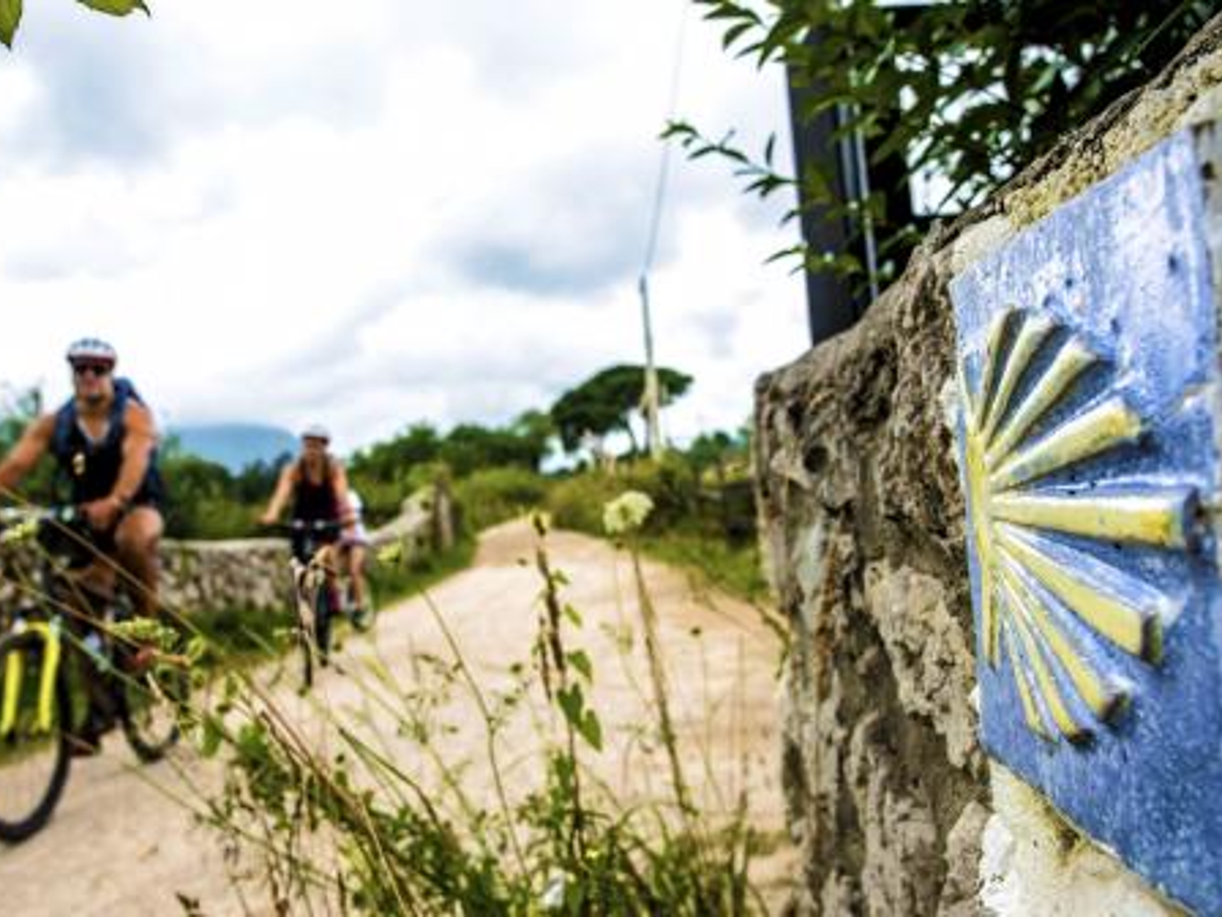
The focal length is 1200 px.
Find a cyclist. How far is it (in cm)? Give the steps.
Pixel: (96, 481)
Edges: (80, 339), (96, 749)
Size in pixels = sqrt((96 - 80)**2 + (749 - 339)**2) = 410 px
Real size ~ 139.0 cm
Distance from the camera = focal length * real size / size in pixels = 1200 * 139.0 / 410 = 406.8 cm
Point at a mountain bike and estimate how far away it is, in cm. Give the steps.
Pixel: (50, 683)
Edges: (17, 841), (80, 514)
Size in pixels = sqrt((80 - 17)**2 + (841 - 514)**2) = 333 px
Real size ~ 105.7 cm
Distance from the camera = focal length * real size / size in pixels = 1200 * 105.7 / 333 = 380.9 cm
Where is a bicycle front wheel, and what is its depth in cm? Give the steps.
Pixel: (12, 738)
Edges: (6, 841), (17, 634)
Size in pixels = sqrt((17 - 6)**2 + (841 - 634)**2) = 207 px
Real size ~ 65.4 cm
Distance from the camera = focal length * real size / size in pixels = 1200 * 65.4 / 207 = 379.1 cm
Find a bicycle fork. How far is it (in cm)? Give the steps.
Pixel: (42, 680)
Edges: (6, 738), (55, 618)
Size in pixels = sqrt((55 - 6)**2 + (738 - 618)**2) = 130 px
Real size ~ 39.4 cm
Distance from the camera = focal length * real size / size in pixels = 1200 * 39.4 / 130 = 363.7 cm
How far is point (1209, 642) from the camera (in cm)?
111.0
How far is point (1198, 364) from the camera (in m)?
1.100
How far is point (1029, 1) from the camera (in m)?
1.866
